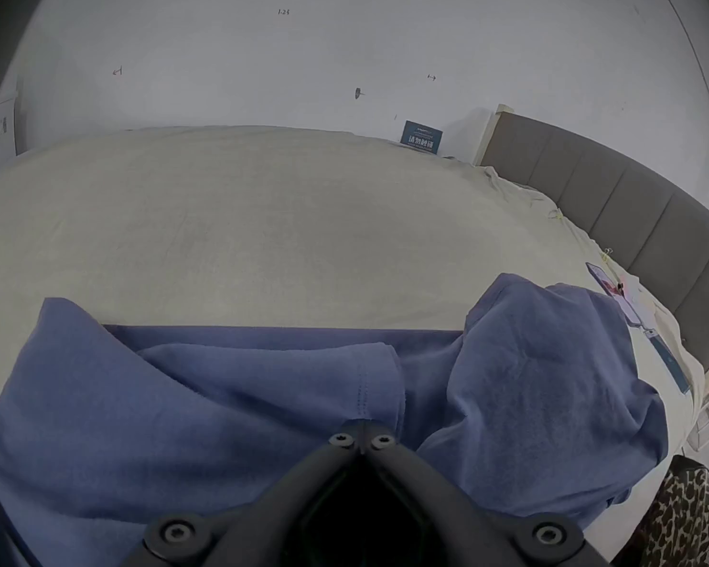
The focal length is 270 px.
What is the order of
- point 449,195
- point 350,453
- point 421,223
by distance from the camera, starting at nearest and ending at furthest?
point 350,453 → point 421,223 → point 449,195

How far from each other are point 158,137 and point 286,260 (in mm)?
643

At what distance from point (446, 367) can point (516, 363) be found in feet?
0.135

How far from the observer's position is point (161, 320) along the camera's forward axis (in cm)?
14.1

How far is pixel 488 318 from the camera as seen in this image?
5.72 inches

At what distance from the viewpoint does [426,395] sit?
0.135 m

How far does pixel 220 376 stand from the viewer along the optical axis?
0.114 meters

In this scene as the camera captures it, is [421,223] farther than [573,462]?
Yes

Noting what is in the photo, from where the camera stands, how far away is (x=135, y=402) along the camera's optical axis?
0.090 metres

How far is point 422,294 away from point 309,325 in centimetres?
10.2

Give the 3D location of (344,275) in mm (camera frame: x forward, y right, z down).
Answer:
(217, -8, -7)

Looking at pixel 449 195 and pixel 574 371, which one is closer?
pixel 574 371

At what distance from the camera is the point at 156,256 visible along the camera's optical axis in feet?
0.596

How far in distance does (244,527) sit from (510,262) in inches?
14.68

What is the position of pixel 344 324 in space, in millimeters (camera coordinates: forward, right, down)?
(177, -7, 27)

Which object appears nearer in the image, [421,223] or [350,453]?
[350,453]

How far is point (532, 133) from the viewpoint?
741mm

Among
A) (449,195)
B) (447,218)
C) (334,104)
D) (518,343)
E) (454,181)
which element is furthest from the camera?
(334,104)

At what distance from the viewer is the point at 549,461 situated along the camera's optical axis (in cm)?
9.9

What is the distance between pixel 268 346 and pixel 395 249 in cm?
16.7

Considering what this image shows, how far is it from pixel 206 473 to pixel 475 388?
5.26 inches

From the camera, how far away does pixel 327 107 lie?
892 mm

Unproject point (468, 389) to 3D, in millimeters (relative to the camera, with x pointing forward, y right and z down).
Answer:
(119, 57, 52)
